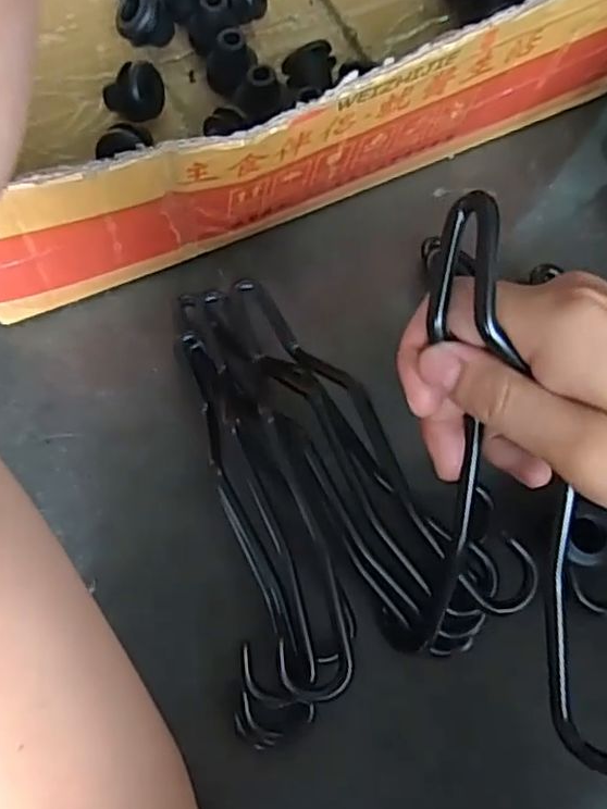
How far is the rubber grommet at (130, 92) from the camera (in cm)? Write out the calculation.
Opposite edges: (102, 93), (166, 92)
Real size ~ 3.8 cm
Size in pixels = sqrt((166 - 102)**2 + (93 - 92)**2) = 64 px
Focal length ~ 680 px
Distance from the camera = focal length * real size / size in pixels = 680 * 3.8 / 64 = 40.4 cm
